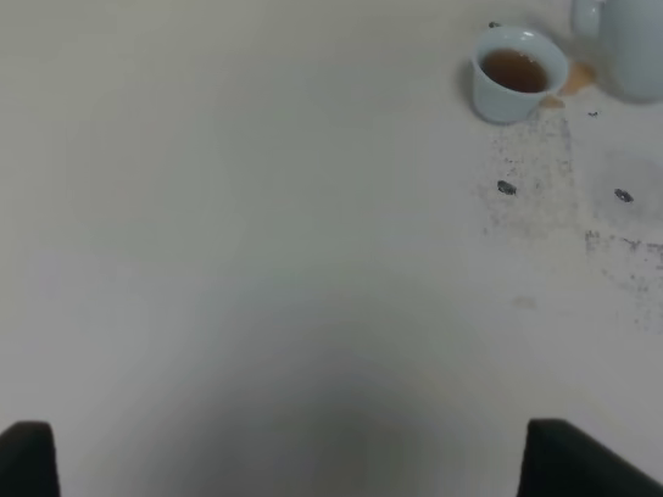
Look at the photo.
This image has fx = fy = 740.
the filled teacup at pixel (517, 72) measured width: 5.7 centimeters
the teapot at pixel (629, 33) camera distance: 46.4 centimeters
